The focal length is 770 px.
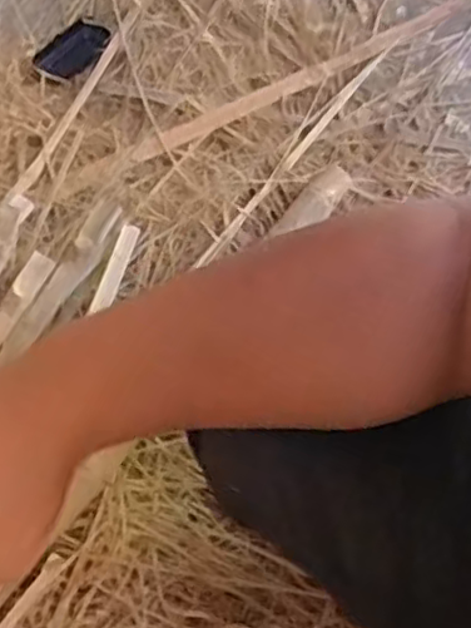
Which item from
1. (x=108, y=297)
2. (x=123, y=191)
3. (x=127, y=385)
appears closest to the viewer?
(x=127, y=385)

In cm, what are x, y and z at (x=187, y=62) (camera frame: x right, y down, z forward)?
(-6.2, -33.0, 101.7)

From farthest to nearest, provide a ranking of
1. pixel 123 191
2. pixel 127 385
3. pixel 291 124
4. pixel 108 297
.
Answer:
pixel 291 124 > pixel 123 191 > pixel 108 297 > pixel 127 385

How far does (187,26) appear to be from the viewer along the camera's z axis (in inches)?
40.46

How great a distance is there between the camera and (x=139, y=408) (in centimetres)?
35.2

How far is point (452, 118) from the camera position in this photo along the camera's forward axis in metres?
0.970

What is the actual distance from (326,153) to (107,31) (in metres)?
0.328

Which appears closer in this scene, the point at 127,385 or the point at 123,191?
the point at 127,385

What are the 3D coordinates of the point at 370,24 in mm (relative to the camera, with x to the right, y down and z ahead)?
(179, -384, 1013)

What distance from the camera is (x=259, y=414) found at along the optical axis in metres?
0.374

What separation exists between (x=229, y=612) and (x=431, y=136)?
0.610 m

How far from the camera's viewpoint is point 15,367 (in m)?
0.345

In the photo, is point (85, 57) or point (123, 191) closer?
point (123, 191)

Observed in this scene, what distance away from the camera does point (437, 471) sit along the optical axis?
1.485 feet

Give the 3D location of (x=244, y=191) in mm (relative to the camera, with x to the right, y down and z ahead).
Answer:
(12, -146, 917)

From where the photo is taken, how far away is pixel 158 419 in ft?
1.171

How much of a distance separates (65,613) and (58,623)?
0.011 m

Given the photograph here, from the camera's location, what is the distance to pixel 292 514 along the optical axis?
0.485 m

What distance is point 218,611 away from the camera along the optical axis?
714mm

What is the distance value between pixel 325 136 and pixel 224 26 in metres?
0.210

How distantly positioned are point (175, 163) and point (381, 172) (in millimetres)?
250

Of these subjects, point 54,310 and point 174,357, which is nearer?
point 174,357

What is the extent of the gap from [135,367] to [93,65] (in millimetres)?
753
